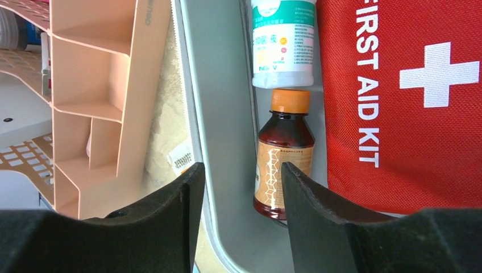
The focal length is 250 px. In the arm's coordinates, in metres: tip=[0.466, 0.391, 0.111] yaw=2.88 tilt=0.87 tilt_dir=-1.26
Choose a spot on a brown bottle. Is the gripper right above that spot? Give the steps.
Brown bottle: at (286, 139)
Spot straight below the gripper: (273, 151)
Gap right in the image ~ 0.008 m
Gap up in the image ~ 0.009 m
Image right, in the arm's axes = (cos(yaw), sin(yaw)) = (cos(2.88), sin(2.88)) = (-0.966, 0.259)
Image up, in the arm's axes = (-sin(yaw), cos(yaw)) = (-0.259, -0.966)
Move = gap right * image right + gap up * image up = 0.008 * (-0.966, 0.259) + 0.009 * (-0.259, -0.966) = (-0.010, -0.007) m
New position = tip + move = (0.466, 0.391) + (-0.010, -0.007) = (0.456, 0.384) m
Length of the move = sqrt((-0.010)**2 + (-0.007)**2) = 0.012 m
Lined up (within 0.02 m)? 0.012 < 0.02, so yes
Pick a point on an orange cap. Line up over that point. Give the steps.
Orange cap: at (290, 100)
Spot straight below the gripper: (273, 151)
Gap right in the image ~ 0.009 m
Gap up in the image ~ 0.037 m
Image right, in the arm's axes = (cos(yaw), sin(yaw)) = (cos(2.88), sin(2.88)) = (-0.966, 0.259)
Image up, in the arm's axes = (-sin(yaw), cos(yaw)) = (-0.259, -0.966)
Move = gap right * image right + gap up * image up = 0.009 * (-0.966, 0.259) + 0.037 * (-0.259, -0.966) = (-0.018, -0.033) m
New position = tip + move = (0.466, 0.391) + (-0.018, -0.033) = (0.448, 0.358) m
Length of the move = sqrt((-0.018)**2 + (-0.033)**2) = 0.038 m
Already lined up (within 0.02 m)? 0.038 >= 0.02, so no
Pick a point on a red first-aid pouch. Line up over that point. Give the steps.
Red first-aid pouch: at (402, 45)
Spot straight below the gripper: (273, 151)
Gap right in the image ~ 0.074 m
Gap up in the image ~ 0.072 m
Image right, in the arm's axes = (cos(yaw), sin(yaw)) = (cos(2.88), sin(2.88)) = (-0.966, 0.259)
Image up, in the arm's axes = (-sin(yaw), cos(yaw)) = (-0.259, -0.966)
Move = gap right * image right + gap up * image up = 0.074 * (-0.966, 0.259) + 0.072 * (-0.259, -0.966) = (-0.090, -0.050) m
New position = tip + move = (0.466, 0.391) + (-0.090, -0.050) = (0.376, 0.341) m
Length of the move = sqrt((-0.090)**2 + (-0.050)**2) = 0.103 m
Already lined up (within 0.02 m)? 0.103 >= 0.02, so no
